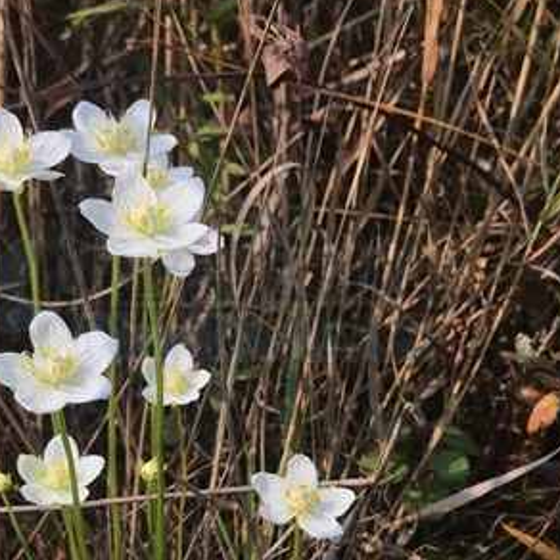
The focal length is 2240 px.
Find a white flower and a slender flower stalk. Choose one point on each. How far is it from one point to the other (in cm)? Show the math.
White flower: at (154, 221), depth ≈ 48.0 cm
Slender flower stalk: at (27, 250), depth ≈ 47.4 cm
Difference across the image ≈ 2.8 cm
Depth difference = 48.0 − 47.4 = 0.6 cm
Straight-line distance = √(difference across the image² + depth difference²) = √(2.8² + 0.6²) = 2.9 cm
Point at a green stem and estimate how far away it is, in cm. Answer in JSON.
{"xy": [158, 499], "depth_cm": 49.1}
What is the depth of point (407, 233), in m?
0.624
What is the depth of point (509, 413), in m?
0.647
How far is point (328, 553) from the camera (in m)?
0.574
